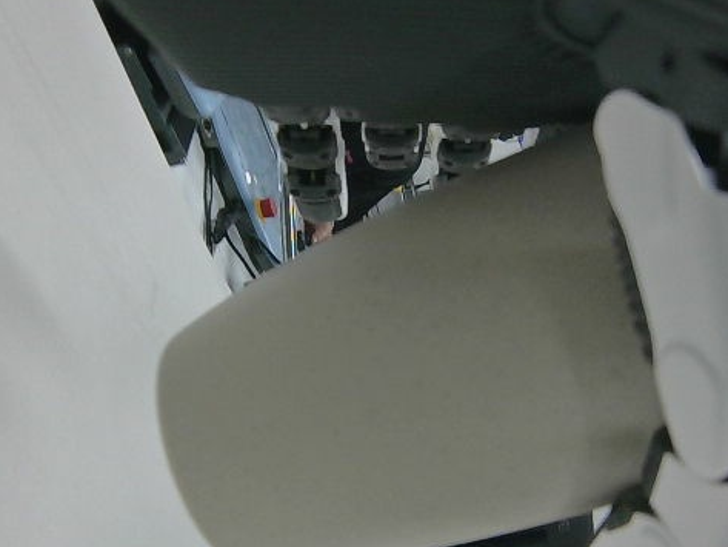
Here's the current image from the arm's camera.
Query: Camera-wise, pixel (625, 536) or pixel (251, 251), which is closer?
Result: pixel (625, 536)
Query: What distance separates pixel (597, 268) from the camera, in cm?
Result: 10.3cm
Query: How far would I have to move to get from pixel (697, 3) to pixel (251, 251) in a straight line, in cm?
Result: 71.2cm
Query: So how far away from us is pixel (465, 94) in this picture, in cm?
Result: 9.2cm
Query: i need the depth for pixel (179, 159)
(Unit: cm)
Result: 61.1cm
Query: the depth at pixel (530, 264), in cm?
Result: 10.7cm
Query: How far away does pixel (697, 3) sit from the point where this was shot, in cm?
Result: 6.0cm
Query: Judging from the image, how far is pixel (179, 159) from pixel (625, 536), in cm?
Result: 56.3cm
